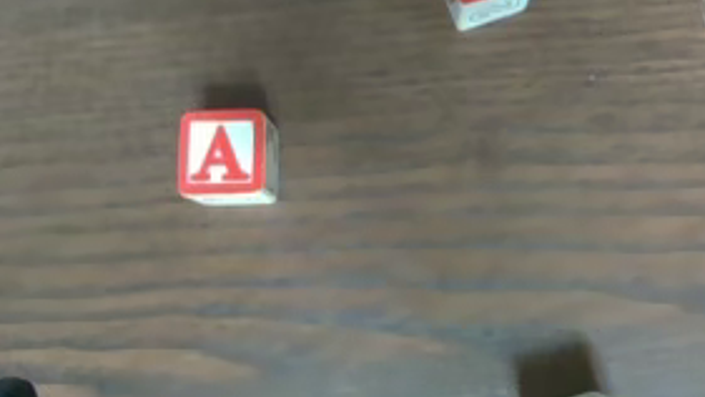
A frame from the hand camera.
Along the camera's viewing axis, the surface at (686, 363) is 299mm out.
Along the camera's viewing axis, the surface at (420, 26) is 322mm out.
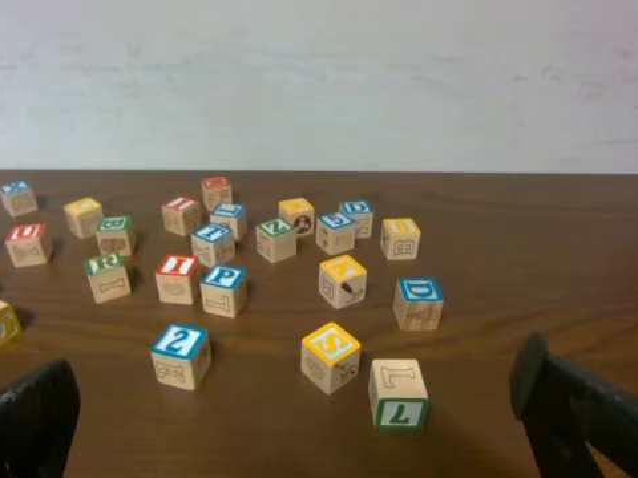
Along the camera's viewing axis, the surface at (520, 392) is 96mm out.
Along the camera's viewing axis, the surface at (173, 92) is 548mm out.
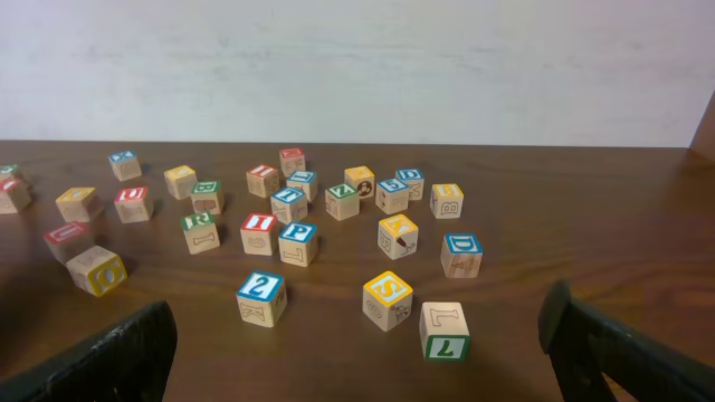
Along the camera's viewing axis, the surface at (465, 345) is 254mm out.
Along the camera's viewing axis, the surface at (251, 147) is 600mm out.
